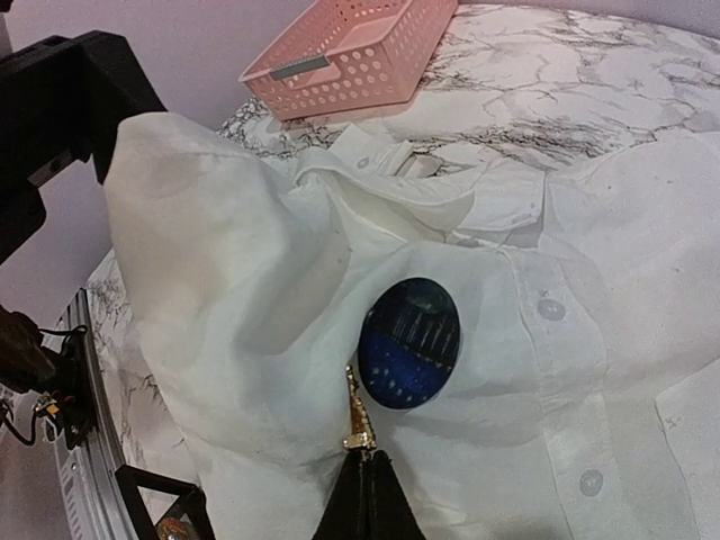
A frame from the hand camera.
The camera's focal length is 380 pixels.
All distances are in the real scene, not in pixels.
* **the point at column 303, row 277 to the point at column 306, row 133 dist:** 14.1 inches
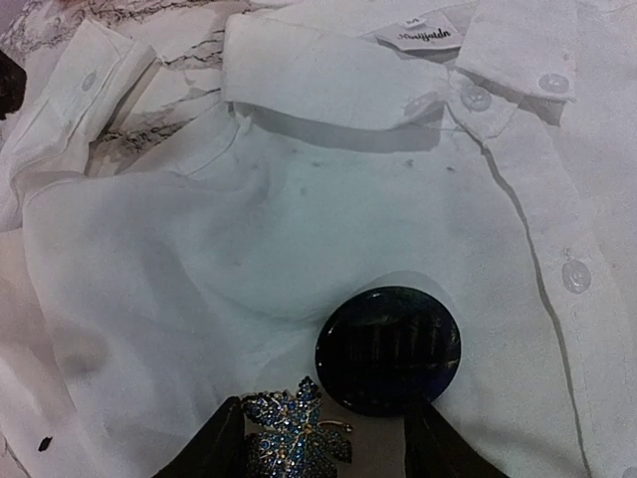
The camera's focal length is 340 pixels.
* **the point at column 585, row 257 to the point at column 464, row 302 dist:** 1.9 inches
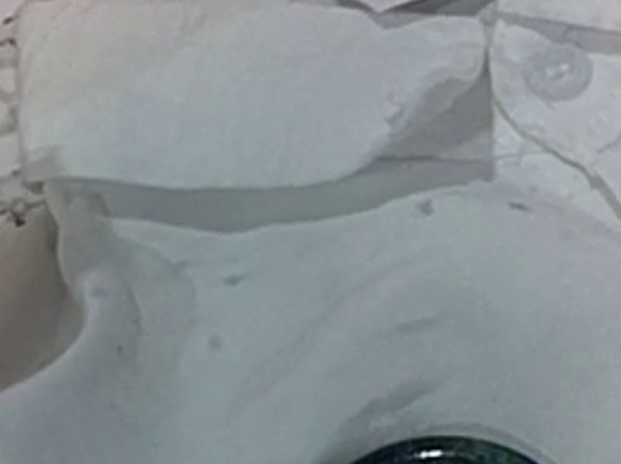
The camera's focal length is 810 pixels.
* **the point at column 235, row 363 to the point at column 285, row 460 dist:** 0.7 inches
